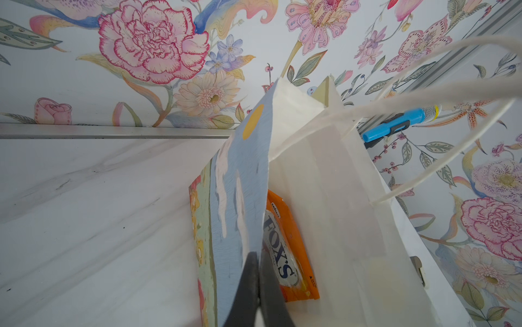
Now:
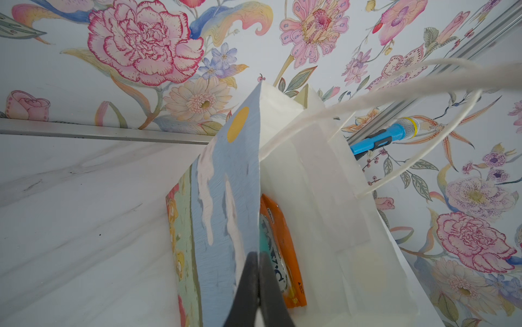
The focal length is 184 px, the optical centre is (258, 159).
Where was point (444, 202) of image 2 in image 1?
[470, 188]
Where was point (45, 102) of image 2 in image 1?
[67, 107]
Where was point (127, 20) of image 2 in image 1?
[134, 21]
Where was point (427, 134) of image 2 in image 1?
[451, 115]
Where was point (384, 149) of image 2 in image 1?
[402, 133]
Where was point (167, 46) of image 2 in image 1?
[173, 43]
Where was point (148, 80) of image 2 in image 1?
[158, 79]
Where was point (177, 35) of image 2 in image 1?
[182, 32]
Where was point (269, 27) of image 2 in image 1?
[274, 13]
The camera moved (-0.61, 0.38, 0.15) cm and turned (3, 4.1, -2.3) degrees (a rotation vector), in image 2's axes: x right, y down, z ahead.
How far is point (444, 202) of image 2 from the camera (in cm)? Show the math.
Match in image 1: (470, 188)
Lens distortion: small
Corrected for the turn = (470, 188) rotated by (-3, -4.1, 2.3) degrees = (442, 203)
Disparity in x = 442 − 444 = -2 px, too small to triangulate
Depth ≈ 56.9 cm
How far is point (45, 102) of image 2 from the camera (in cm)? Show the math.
Match in image 1: (67, 107)
Lens distortion: small
Corrected for the turn = (67, 107) rotated by (-3, -4.1, 2.3) degrees = (43, 105)
Disparity in y = 105 − 102 = 3 px, too small to triangulate
Depth ≈ 30.2 cm
